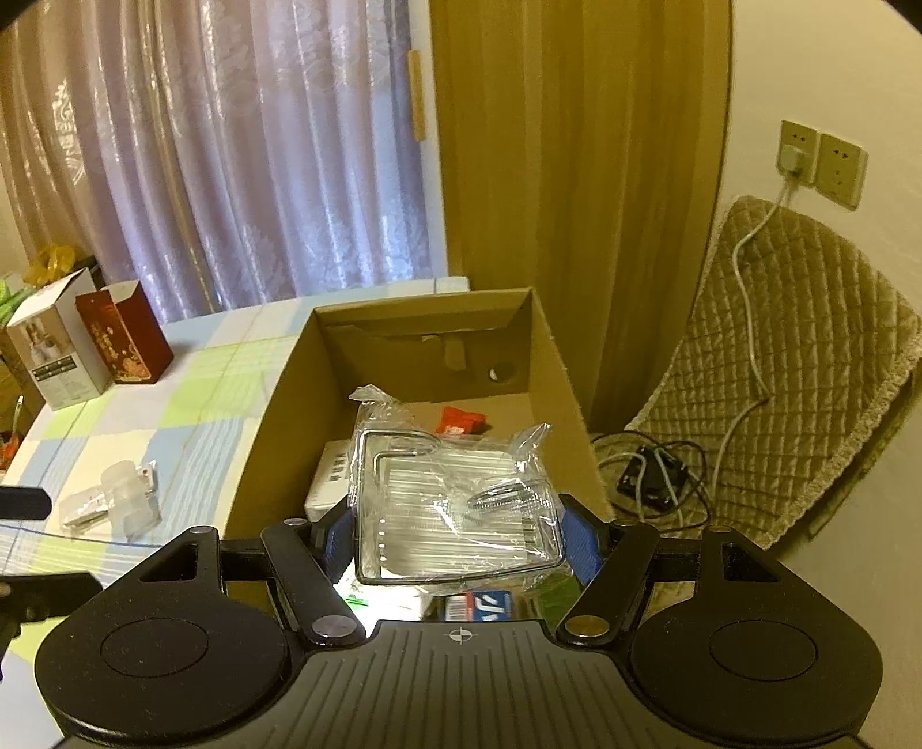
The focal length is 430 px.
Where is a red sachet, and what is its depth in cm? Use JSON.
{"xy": [458, 421], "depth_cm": 42.0}
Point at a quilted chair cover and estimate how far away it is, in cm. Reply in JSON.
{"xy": [807, 381], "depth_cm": 42.4}
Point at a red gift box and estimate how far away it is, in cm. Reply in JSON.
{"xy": [124, 335], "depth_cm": 46.8}
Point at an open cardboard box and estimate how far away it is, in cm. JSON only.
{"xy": [277, 438], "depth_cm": 29.7}
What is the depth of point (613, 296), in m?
0.754
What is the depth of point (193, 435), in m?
0.452
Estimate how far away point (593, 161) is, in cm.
57.9
